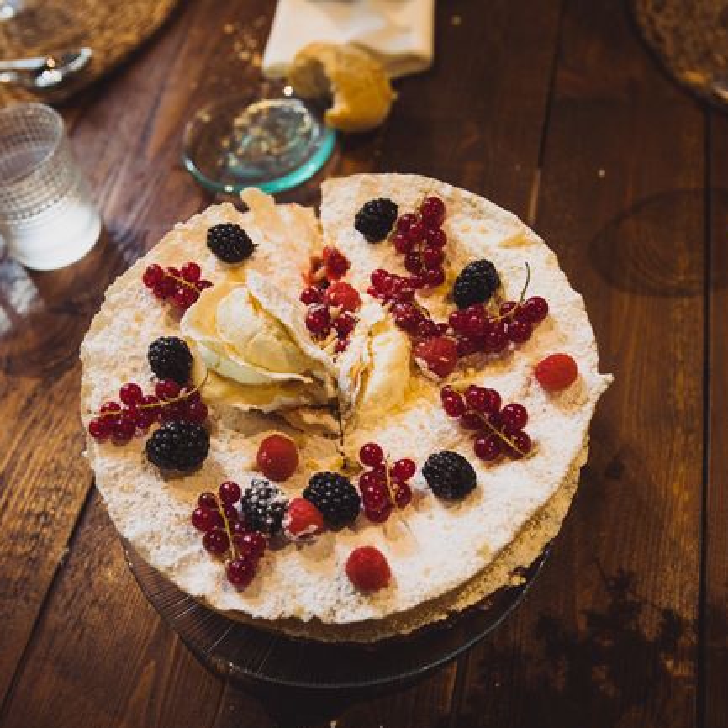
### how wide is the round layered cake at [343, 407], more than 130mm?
Yes.

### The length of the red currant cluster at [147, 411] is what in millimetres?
54mm.

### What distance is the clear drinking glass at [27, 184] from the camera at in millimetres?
692mm.

